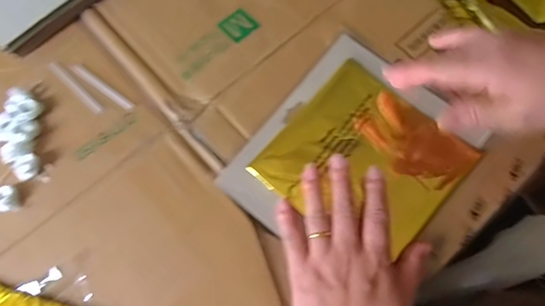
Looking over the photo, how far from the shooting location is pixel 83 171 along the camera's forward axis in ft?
1.242

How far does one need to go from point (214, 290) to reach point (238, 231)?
51 mm

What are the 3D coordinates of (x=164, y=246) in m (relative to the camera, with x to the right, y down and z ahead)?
(-0.090, 0.078, 0.347)

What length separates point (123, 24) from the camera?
0.440 metres

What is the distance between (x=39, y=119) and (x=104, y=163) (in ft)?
0.273

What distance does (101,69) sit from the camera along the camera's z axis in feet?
1.380

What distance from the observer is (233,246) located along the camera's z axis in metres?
0.348

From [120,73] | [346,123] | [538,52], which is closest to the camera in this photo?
[538,52]

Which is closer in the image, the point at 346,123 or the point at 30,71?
the point at 346,123

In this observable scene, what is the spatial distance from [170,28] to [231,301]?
0.920 ft

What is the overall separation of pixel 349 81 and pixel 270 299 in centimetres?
21.0

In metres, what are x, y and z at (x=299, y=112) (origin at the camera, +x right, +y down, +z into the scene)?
(0.025, -0.038, 0.390)

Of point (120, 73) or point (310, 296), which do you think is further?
point (120, 73)

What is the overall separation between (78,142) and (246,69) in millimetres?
175

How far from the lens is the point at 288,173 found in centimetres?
36.3

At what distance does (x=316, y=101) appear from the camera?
0.392 meters

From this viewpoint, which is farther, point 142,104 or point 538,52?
point 142,104

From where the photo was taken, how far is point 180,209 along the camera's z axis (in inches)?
14.15

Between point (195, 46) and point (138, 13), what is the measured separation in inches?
3.06

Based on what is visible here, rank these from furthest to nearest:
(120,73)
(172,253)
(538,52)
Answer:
(120,73) > (172,253) > (538,52)

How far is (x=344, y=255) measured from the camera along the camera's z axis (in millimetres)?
315

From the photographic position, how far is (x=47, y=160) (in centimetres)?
38.5

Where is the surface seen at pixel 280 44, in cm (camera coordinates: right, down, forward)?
(0.8, -11.1, 42.5)
